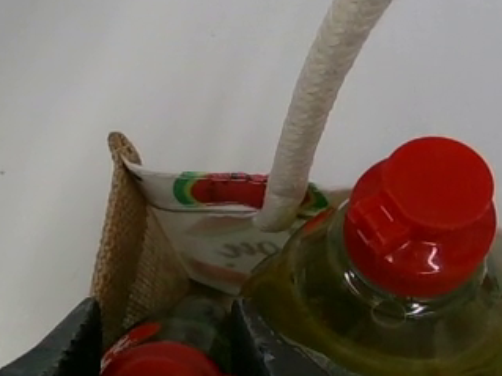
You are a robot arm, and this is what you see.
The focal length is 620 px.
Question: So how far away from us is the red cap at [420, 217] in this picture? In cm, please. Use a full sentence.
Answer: Looking through the camera, the red cap at [420, 217] is about 11.4 centimetres away.

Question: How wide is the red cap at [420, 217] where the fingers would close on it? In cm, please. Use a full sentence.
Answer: Width-wise, the red cap at [420, 217] comes in at 2.7 centimetres.

